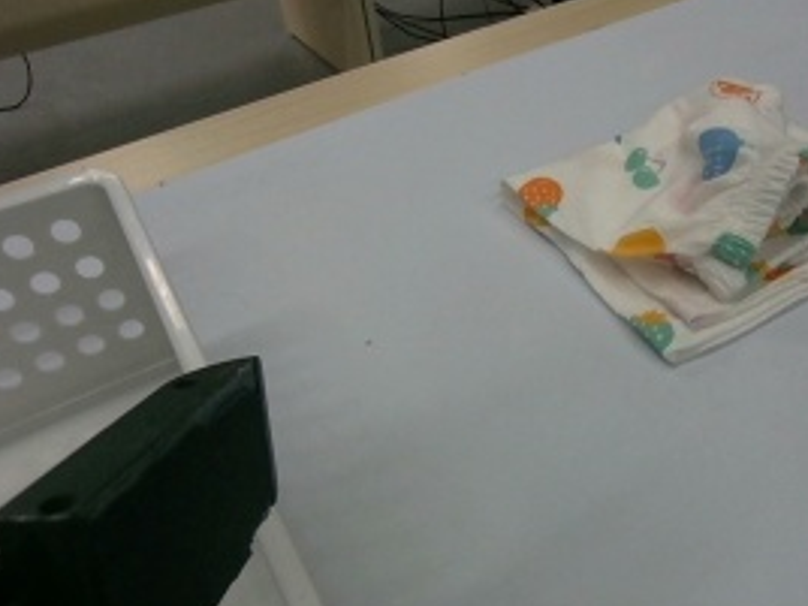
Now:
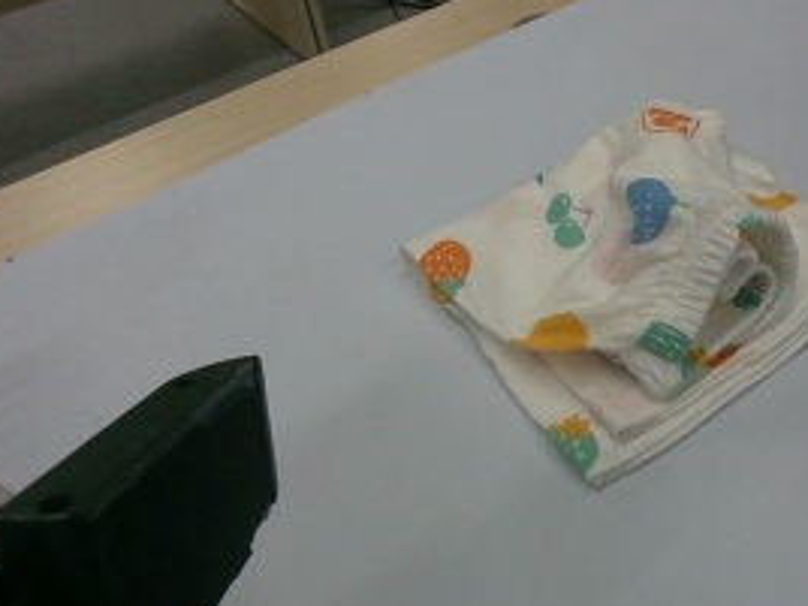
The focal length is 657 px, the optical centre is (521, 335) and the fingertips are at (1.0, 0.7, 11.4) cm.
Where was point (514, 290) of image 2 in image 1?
[599, 217]
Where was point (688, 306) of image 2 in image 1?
[754, 221]
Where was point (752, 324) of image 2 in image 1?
[805, 247]
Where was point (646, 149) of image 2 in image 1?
[715, 109]
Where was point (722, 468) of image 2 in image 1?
[780, 358]
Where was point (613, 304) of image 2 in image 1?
[688, 220]
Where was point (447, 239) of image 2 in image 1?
[541, 177]
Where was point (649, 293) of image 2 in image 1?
[720, 212]
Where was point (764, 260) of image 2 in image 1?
out of view
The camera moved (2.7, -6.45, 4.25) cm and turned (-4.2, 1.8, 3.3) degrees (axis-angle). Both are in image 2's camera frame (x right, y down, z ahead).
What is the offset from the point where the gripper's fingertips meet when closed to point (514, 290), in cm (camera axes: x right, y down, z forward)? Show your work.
Match in image 1: (599, 217)
Lens distortion: small
Without the rotation = (599, 217) rotated by (4.2, -1.8, -3.3) degrees = (571, 163)
Disparity in y = 163 − 290 = -127 px
Pixels from centre = 163 − 335 = -172 px
Depth = (focal length × move down − pixels from centre × move ahead) ÷ disparity = (657 × (-6.45) − (-172) × 4.25) ÷ (-127) = (-4237.65 − (-731)) ÷ (-127) = -3506.65 ÷ (-127) = 27.6 cm
Right of the camera = (x − centre x) × depth ÷ focal length = (514 − 521) × 27.6 ÷ 657 = -0.3 cm
Down from the camera = (y − centre y) × depth ÷ focal length = (290 − 335) × 27.6 ÷ 657 = -1.9 cm
From the fingertips = (right, down, depth) − fingertips = (-0.3, -1.9, 27.6) − (1.0, 0.7, 11.4) = (-1.3, -2.6, 16.2) cm
Between the fingers? no
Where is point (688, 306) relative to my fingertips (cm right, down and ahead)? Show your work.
Match in image 1: (754, 221)
Lens distortion: small
Without the rotation = (754, 221) rotated by (4.2, -1.8, -3.3) degrees = (726, 159)
Disparity in y = 159 − 306 = -147 px
Pixels from centre = 159 − 335 = -176 px
Depth = (focal length × move down − pixels from centre × move ahead) ÷ disparity = (657 × (-6.45) − (-176) × 4.25) ÷ (-147) = (-4237.65 − (-748)) ÷ (-147) = -3489.65 ÷ (-147) = 23.7 cm
Right of the camera = (x − centre x) × depth ÷ focal length = (688 − 521) × 23.7 ÷ 657 = 6.0 cm
Down from the camera = (y − centre y) × depth ÷ focal length = (306 − 335) × 23.7 ÷ 657 = -1.0 cm
From the fingertips = (right, down, depth) − fingertips = (6.0, -1.0, 23.7) − (1.0, 0.7, 11.4) = (5.0, -1.7, 12.3) cm
Between the fingers? no
